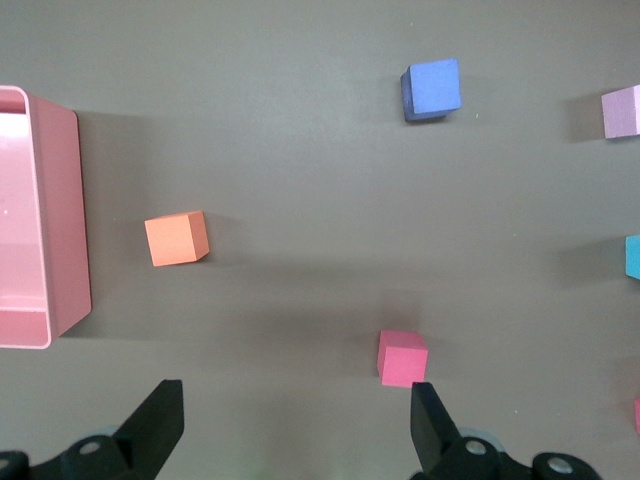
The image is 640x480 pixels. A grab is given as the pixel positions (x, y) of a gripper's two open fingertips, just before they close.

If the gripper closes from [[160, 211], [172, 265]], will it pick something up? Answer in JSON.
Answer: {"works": true}

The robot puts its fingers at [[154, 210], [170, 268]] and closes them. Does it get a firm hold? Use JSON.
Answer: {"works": true}

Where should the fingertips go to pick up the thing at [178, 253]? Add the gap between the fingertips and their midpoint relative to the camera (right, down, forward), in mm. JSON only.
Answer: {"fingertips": [[175, 205], [182, 267]], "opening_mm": 87, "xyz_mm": [-199, -10, 535]}

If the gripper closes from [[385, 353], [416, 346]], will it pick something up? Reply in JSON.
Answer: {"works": false, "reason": "too_narrow"}

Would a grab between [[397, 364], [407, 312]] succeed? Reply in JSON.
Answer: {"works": false, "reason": "finger_hits_object"}

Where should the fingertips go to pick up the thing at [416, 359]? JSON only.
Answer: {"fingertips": [[373, 357], [428, 342]]}

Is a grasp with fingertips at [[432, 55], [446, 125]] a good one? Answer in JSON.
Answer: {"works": true}

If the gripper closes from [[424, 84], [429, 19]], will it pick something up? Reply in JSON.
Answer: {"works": false, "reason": "finger_hits_object"}

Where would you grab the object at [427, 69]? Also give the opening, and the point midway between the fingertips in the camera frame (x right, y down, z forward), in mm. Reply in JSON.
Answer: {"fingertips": [[429, 122], [432, 59]], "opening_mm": 77, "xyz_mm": [139, -197, 496]}

